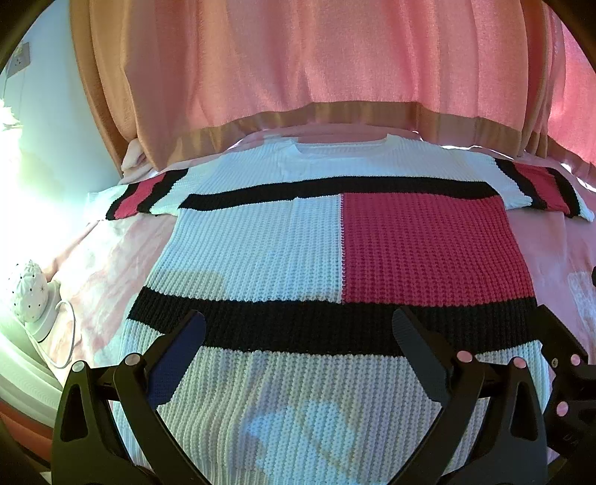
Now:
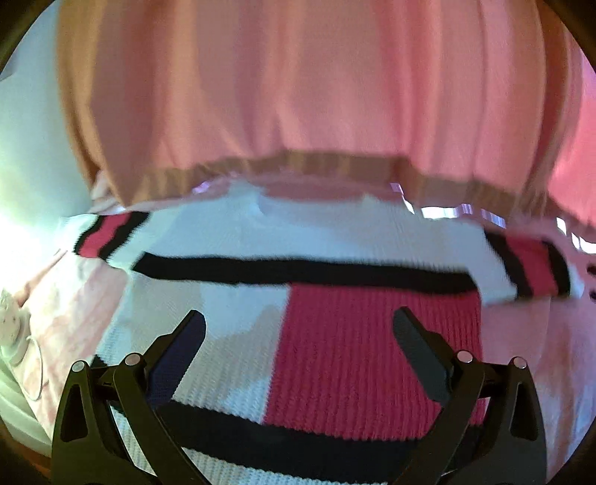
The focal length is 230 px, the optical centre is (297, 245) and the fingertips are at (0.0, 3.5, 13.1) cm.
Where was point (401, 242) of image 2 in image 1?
[426, 163]
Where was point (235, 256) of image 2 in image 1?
[283, 181]
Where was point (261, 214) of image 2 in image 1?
[299, 153]
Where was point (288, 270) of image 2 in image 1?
[336, 184]
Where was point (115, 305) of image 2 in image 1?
[165, 240]
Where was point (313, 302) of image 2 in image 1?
[364, 203]
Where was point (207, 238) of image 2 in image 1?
[252, 174]
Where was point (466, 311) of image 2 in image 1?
[493, 211]
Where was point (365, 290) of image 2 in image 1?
[405, 194]
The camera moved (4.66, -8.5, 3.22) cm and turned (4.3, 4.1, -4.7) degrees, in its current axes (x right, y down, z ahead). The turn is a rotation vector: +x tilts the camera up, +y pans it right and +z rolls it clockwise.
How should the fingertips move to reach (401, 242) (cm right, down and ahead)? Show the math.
Match in image 1: (426, 163)
Lens distortion: too large to triangulate
Depth ~ 30.8 cm
Right of the camera ~ 14.9 cm
Down from the camera ~ -0.4 cm
Offset = (right, down, depth) - fingertips = (14.9, -0.4, 30.8) - (0.0, 3.5, 13.1) = (14.9, -3.9, 17.7) cm
If I closed now, would that point be between the fingertips? no
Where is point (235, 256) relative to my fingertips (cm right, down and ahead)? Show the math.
Match in image 1: (283, 181)
Lens distortion: small
Corrected for the turn = (283, 181) rotated by (-4.3, -4.1, 4.7) degrees = (271, 197)
Parallax in y = 197 - 256 = -59 px
Pixels from centre = 197 - 245 = -48 px
Depth = (focal length * move down - pixels from centre * move ahead) / parallax = (230 * (-8.5) - (-48) * 3.22) / (-59) = (-1955 - (-154.56)) / (-59) = -1800.44 / (-59) = 30.5 cm
Right of the camera ~ -8.5 cm
Down from the camera ~ 1.5 cm
Offset = (right, down, depth) - fingertips = (-8.5, 1.5, 30.5) - (0.0, 3.5, 13.1) = (-8.5, -2.0, 17.4) cm
If I closed now, would that point be between the fingertips? no
